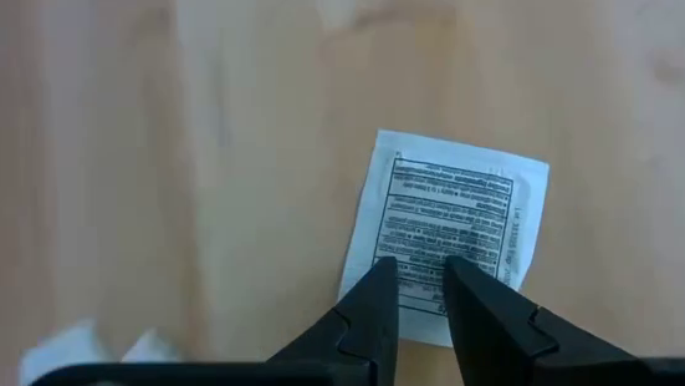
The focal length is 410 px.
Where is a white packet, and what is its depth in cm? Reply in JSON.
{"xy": [451, 201], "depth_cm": 11.1}
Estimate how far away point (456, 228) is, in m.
0.109
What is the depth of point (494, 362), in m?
0.075
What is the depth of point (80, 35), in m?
0.123
